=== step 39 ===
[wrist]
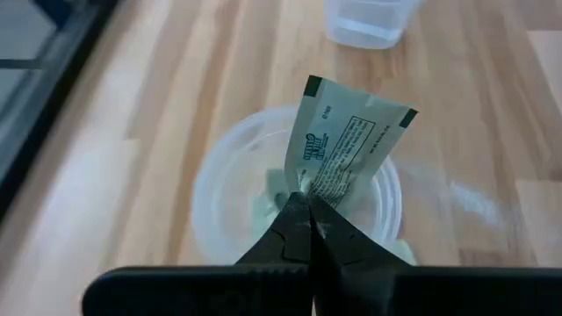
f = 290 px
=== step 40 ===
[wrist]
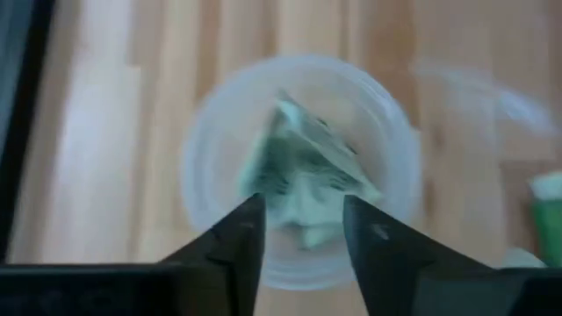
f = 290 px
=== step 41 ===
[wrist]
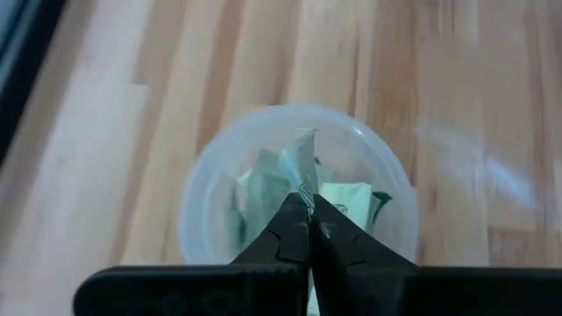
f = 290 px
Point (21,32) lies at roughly 8 inches from the camera.
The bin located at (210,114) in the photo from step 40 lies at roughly 8 inches from the camera.
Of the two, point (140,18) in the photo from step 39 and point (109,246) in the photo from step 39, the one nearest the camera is point (109,246) in the photo from step 39.
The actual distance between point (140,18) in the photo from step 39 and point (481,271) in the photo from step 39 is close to 15 inches.
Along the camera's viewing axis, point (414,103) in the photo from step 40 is 7 inches out.
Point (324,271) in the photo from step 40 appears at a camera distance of 7 inches.
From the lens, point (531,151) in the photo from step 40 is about 6 inches away.
